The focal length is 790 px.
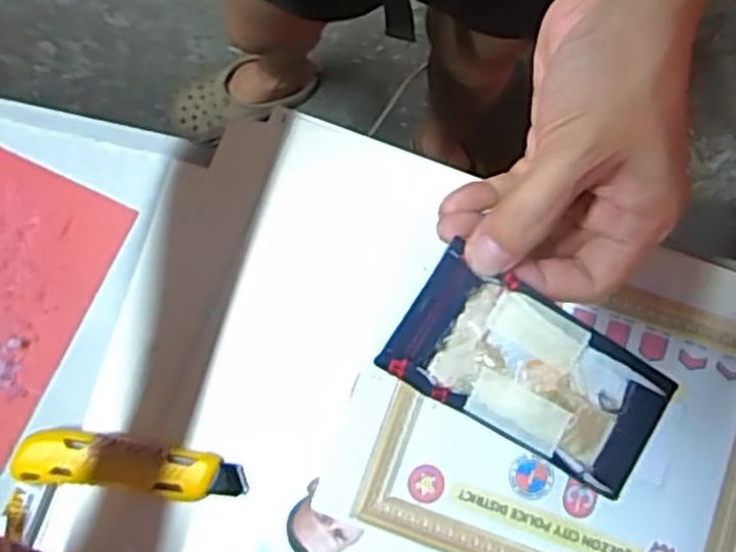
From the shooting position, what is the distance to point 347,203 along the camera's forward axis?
0.570 meters

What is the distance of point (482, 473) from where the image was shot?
53.5 centimetres

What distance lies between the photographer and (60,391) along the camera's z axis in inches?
23.07

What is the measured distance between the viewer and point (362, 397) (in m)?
0.553

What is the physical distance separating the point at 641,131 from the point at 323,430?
0.344 m

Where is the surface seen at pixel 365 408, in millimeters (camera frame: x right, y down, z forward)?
(2, 86, 552)

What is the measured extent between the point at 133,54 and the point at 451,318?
1226 mm

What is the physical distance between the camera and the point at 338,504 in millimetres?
544

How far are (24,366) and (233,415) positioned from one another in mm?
150

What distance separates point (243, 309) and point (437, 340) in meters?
0.290

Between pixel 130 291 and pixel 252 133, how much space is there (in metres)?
0.139

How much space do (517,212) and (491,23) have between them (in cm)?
40.5

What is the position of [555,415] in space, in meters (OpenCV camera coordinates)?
(0.070, 0.050, 0.292)

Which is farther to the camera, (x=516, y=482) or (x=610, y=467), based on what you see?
(x=516, y=482)

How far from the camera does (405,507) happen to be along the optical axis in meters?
0.539

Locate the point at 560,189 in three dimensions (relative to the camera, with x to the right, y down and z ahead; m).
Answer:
(0.070, -0.032, 0.279)

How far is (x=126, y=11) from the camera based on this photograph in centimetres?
139.7

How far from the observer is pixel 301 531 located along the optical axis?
21.55 inches

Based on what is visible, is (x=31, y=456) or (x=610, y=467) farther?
(x=31, y=456)

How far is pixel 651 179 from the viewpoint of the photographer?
28.9 centimetres
